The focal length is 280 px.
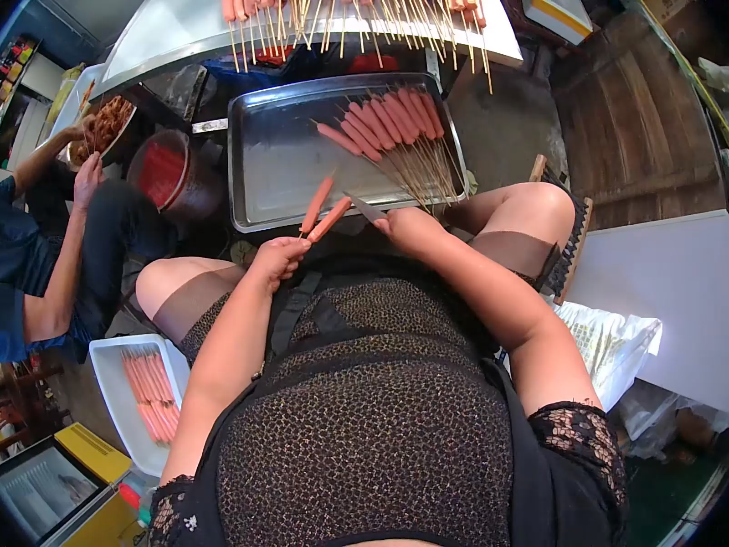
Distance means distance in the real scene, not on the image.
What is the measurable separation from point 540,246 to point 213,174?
0.837 m

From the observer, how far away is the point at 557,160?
0.826 meters

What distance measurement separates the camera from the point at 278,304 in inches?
17.35

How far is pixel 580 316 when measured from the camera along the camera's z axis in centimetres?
58.2

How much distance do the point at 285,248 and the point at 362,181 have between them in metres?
0.207

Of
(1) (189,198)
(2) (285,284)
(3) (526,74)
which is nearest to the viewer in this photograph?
(2) (285,284)

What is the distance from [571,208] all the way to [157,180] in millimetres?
905

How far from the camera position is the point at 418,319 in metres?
0.354

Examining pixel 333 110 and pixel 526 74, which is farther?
pixel 526 74

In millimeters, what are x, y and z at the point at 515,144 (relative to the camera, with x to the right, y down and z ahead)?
(548, -459, 826)

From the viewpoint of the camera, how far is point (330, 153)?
53.0 cm

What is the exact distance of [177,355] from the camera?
41.2 cm

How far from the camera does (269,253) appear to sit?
0.441 m

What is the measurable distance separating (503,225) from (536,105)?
2.826 ft

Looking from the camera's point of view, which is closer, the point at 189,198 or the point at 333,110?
the point at 333,110

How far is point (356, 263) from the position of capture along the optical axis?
1.866 feet

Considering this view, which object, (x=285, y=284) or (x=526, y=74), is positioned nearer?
(x=285, y=284)

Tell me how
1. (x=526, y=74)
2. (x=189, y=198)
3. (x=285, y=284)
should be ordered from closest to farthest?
1. (x=285, y=284)
2. (x=189, y=198)
3. (x=526, y=74)

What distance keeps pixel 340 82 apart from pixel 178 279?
51.8 cm

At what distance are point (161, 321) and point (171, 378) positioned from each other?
0.136 meters

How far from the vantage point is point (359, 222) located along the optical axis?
68.8 cm

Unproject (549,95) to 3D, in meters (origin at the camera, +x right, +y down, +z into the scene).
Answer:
(0.798, -0.751, 0.821)

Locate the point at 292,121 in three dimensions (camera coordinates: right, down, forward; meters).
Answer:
(-0.153, -0.324, 0.520)
